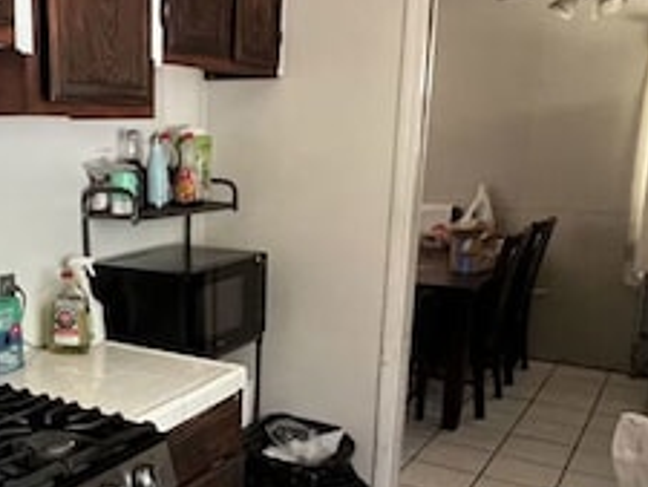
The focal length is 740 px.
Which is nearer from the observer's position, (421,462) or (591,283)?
(421,462)

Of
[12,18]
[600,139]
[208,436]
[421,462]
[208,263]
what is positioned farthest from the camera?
[600,139]

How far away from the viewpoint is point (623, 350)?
16.6ft

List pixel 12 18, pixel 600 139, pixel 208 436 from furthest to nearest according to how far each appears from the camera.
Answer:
pixel 600 139 → pixel 208 436 → pixel 12 18

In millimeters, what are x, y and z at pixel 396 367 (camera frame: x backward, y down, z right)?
(-2618, 423, 213)

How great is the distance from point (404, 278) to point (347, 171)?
0.40 meters

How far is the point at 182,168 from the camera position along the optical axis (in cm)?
238

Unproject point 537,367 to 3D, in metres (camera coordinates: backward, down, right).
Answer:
(-5.09, 0.79, 1.24)

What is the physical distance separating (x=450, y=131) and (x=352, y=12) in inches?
114

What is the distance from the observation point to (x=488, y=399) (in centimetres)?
444

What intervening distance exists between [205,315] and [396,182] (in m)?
0.75

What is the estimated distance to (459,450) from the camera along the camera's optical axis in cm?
369

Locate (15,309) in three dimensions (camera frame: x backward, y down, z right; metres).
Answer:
(-1.84, 0.17, -0.82)

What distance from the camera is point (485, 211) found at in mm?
5113

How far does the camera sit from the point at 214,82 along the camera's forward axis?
2.69 m

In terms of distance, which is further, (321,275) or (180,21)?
(321,275)

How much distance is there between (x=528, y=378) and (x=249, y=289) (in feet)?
9.16

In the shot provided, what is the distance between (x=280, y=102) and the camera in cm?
261

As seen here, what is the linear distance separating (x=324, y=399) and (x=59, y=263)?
1.11 meters

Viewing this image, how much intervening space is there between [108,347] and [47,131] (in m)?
0.65

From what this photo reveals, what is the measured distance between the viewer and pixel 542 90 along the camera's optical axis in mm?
5095

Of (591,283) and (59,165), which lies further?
(591,283)

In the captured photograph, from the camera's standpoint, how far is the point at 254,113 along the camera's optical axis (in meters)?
2.65
